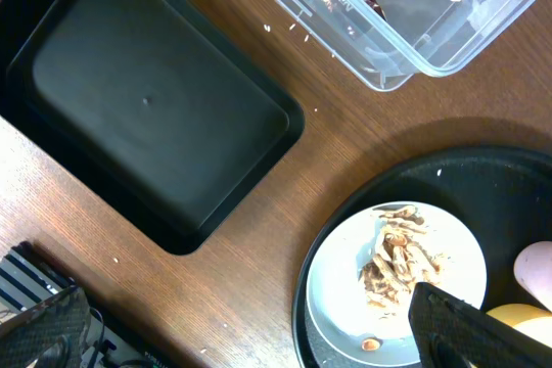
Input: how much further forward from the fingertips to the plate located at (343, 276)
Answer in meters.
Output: 0.210 meters
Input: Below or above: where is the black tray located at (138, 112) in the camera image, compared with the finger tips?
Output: above
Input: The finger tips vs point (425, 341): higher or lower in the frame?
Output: higher
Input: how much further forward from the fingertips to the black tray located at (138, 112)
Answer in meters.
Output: 0.269 meters
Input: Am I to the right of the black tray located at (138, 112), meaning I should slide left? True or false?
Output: true
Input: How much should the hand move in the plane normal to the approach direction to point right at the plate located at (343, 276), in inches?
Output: 3.9 inches to the right; 7.0 inches down
